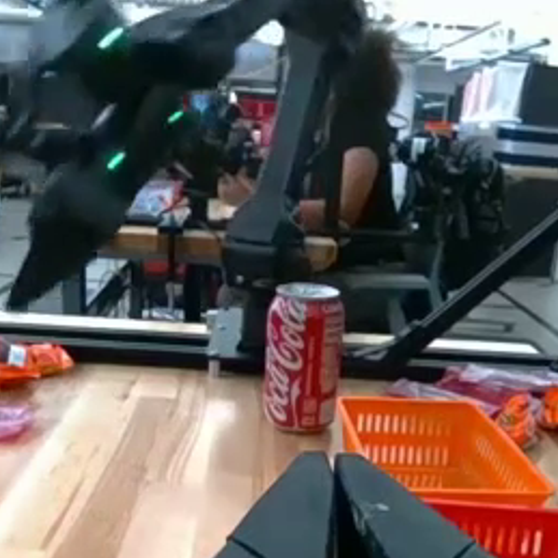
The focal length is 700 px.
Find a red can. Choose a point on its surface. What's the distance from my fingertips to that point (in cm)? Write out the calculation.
Where the fingertips would meet: pixel (338, 490), depth ≈ 11.0 cm
Red can: pixel (304, 330), depth ≈ 58.6 cm
Forward = object depth − fingertip depth = 58.6 − 11.0 = 47.6 cm
Right of the fingertips ≈ 1.6 cm
Down from the fingertips ≈ -5.0 cm
Total distance = √(forward² + right² + down²) = √(47.6² + 1.6² + (-5.0)²) = 47.9 cm
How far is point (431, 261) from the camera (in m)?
1.790
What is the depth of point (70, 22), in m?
0.471
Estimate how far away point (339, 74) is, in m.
0.746
